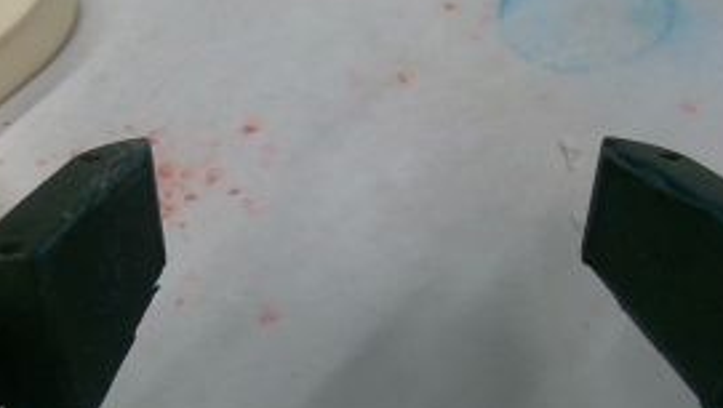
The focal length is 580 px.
- From where this photo was taken, how far away is the spot at column 286, row 254 (centimeters)?
= 14.3
- Could you tell me how far apart the spot at column 612, row 276 and the spot at column 286, row 254 really are (centimeters)?
= 7.6
- How distant is the spot at column 460, row 137 from the spot at column 438, row 92 (centimeters)?
= 1.6
